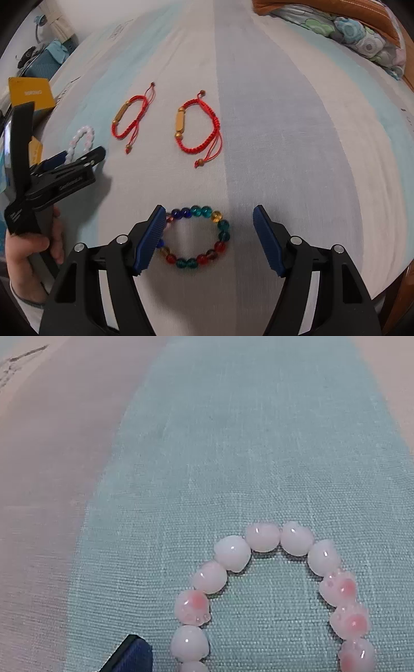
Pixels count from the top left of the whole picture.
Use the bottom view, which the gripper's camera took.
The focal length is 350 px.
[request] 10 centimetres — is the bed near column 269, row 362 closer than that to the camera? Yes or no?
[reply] no
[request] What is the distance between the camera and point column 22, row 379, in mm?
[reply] roughly 310 millimetres
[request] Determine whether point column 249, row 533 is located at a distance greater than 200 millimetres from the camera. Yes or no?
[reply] no
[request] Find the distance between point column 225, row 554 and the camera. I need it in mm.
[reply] roughly 118 millimetres
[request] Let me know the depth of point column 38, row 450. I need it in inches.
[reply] roughly 7.9 inches
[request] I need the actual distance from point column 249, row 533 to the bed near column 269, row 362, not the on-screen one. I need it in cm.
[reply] roughly 13.9 centimetres
